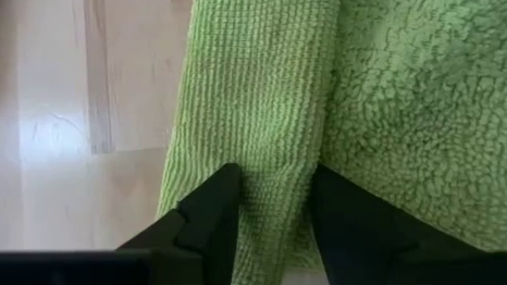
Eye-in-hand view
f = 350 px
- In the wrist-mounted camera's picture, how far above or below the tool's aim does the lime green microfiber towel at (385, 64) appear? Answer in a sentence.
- Seen from the wrist camera, the lime green microfiber towel sits off the gripper axis vertically, at 1.5 inches up.
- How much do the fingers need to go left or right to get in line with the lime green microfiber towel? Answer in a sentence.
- Seen from the wrist camera, the lime green microfiber towel is offset from the fingertips by 1.1 inches right.
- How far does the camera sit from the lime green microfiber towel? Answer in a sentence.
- The image puts the lime green microfiber towel at a depth of 3.6 inches.
